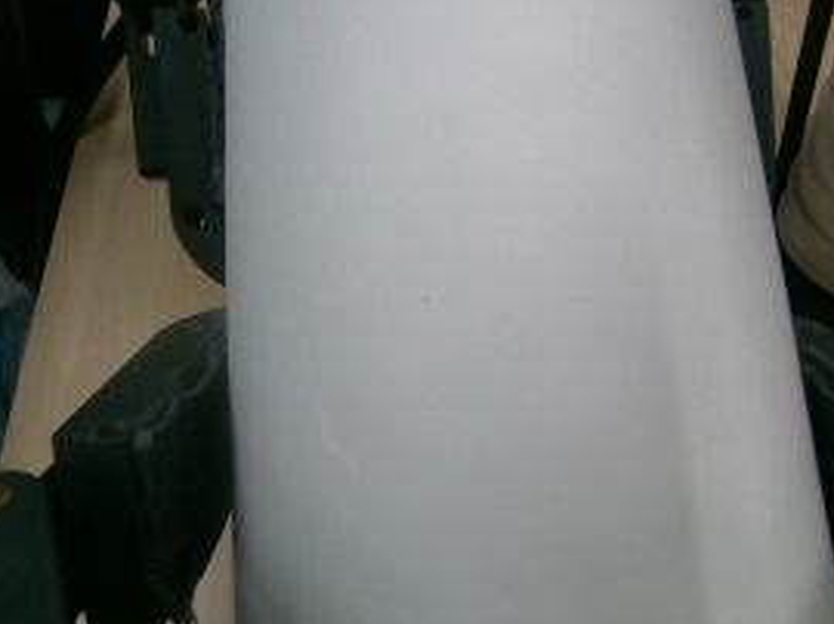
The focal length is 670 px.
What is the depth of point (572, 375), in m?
0.063
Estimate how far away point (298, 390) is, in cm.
6.7
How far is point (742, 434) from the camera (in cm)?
6.6
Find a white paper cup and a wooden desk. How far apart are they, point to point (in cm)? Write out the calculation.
White paper cup: at (517, 325), depth ≈ 6.3 cm
Wooden desk: at (112, 313), depth ≈ 27.0 cm
Gap across the image ≈ 13.7 cm
Depth gap = 27.0 - 6.3 = 20.7 cm
Straight-line distance = √(gap across the image² + depth gap²) = √(13.7² + 20.7²) = 24.8 cm
